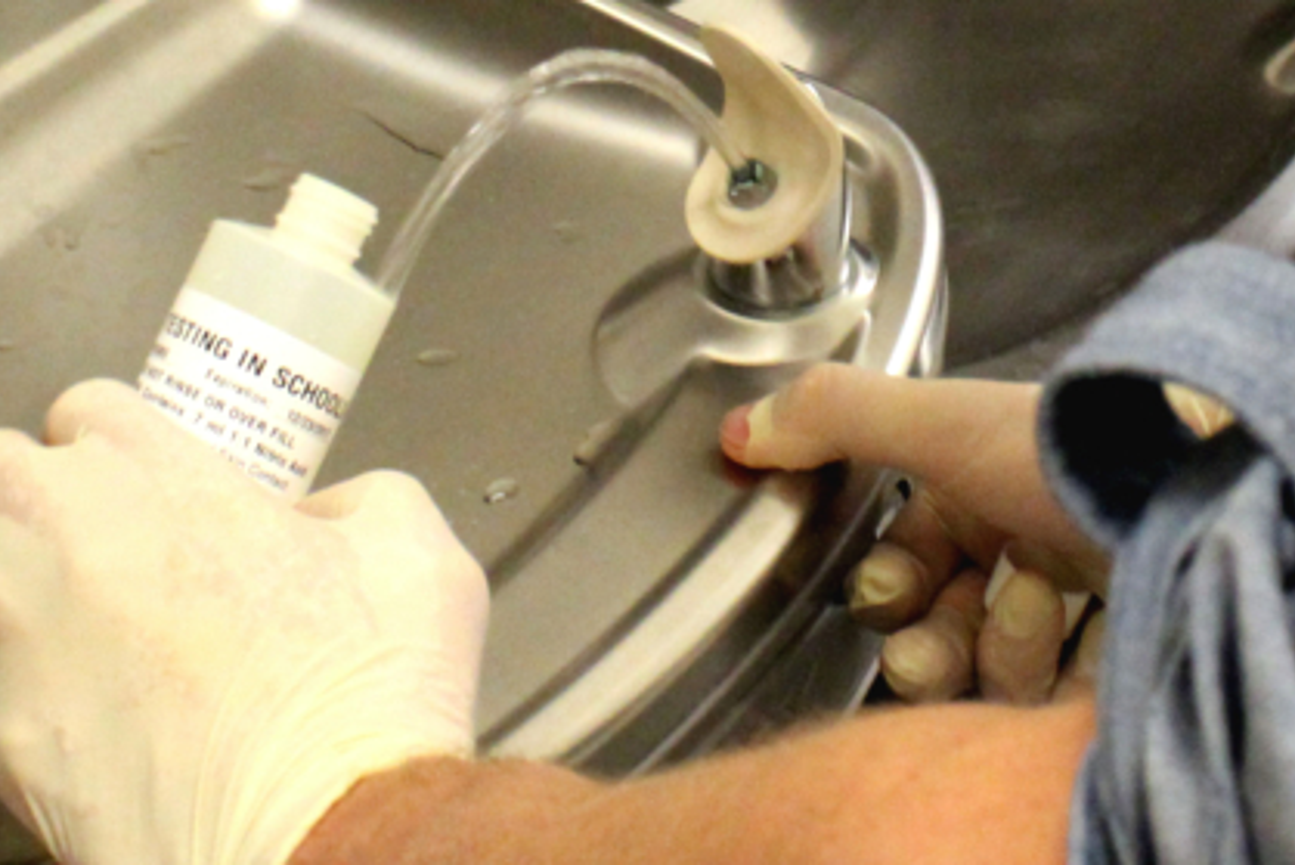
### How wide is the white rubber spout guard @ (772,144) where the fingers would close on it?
About 4.5 cm across.

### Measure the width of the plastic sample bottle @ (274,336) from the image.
Roughly 5.9 cm.

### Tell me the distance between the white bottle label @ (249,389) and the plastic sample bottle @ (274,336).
Around 1.8 cm, point to point.

